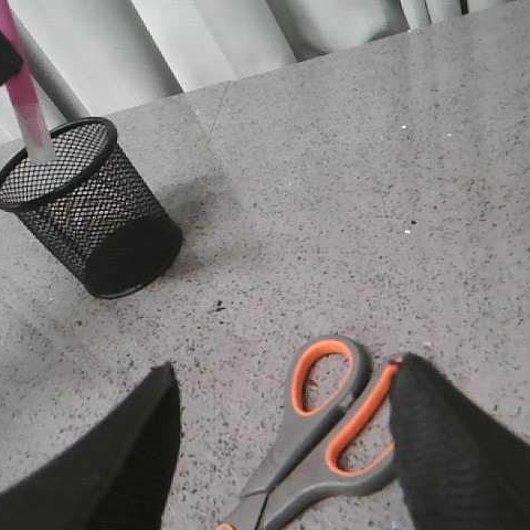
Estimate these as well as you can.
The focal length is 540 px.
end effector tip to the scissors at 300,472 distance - 14 cm
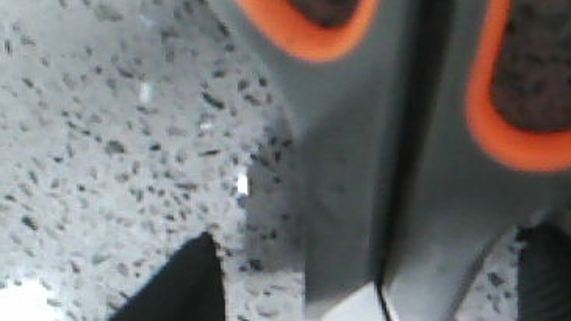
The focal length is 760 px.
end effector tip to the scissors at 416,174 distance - 2 cm
